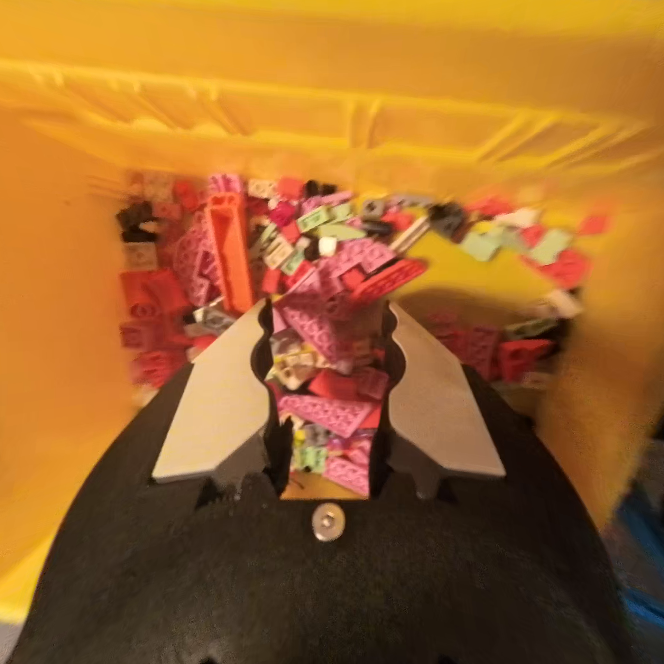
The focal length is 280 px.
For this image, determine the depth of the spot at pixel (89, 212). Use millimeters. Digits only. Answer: 141
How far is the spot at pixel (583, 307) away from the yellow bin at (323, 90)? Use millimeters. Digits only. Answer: 167
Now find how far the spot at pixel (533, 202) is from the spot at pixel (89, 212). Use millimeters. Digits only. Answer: 222
